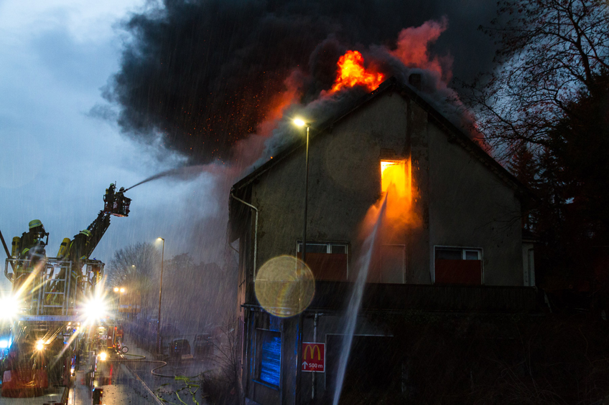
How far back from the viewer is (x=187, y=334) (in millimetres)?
54000

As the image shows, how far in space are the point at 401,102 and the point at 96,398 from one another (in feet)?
46.8

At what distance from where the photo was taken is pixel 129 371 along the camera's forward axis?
2492cm

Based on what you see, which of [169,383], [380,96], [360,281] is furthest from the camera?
[169,383]

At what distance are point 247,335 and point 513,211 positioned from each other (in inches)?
425

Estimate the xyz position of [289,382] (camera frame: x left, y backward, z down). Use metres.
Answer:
(0.45, -13.54, 5.25)

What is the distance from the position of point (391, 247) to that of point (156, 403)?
9.99m

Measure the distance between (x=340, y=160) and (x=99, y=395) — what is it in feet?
35.3

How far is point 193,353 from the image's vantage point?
3397cm

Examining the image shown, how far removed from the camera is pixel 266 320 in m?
15.0

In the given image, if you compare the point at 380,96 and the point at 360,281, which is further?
the point at 380,96

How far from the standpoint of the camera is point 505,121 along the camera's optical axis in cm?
1401

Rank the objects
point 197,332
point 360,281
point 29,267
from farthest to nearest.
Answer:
point 197,332 → point 360,281 → point 29,267

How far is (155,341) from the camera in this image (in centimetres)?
3819

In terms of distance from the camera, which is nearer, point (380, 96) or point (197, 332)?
point (380, 96)

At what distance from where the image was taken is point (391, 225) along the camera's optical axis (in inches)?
659

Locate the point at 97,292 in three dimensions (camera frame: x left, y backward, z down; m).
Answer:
(6.83, -15.32, 2.98)

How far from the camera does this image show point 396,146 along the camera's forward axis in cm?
1755

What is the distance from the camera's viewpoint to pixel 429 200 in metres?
17.0

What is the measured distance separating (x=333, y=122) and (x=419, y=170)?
3650 millimetres

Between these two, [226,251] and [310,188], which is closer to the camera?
[310,188]

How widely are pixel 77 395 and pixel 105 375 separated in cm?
558

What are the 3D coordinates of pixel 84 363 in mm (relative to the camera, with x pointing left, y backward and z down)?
(10841, -22891, 7958)
